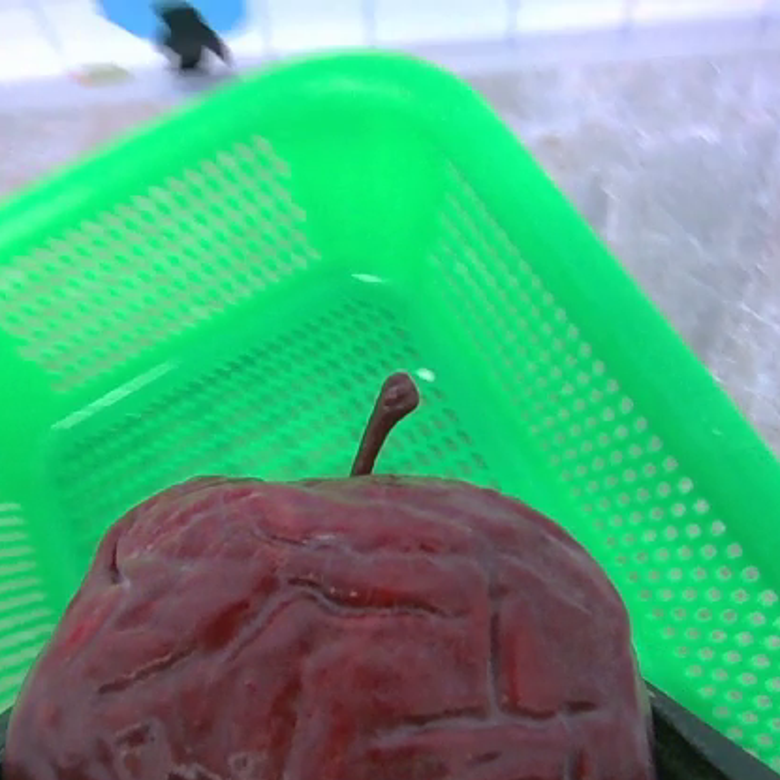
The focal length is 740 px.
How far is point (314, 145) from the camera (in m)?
0.283
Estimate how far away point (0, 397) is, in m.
0.312
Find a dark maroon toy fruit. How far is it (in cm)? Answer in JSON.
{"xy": [327, 690], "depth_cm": 6.9}
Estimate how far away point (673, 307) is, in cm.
31.4
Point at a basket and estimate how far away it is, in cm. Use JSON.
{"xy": [335, 224], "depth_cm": 31.7}
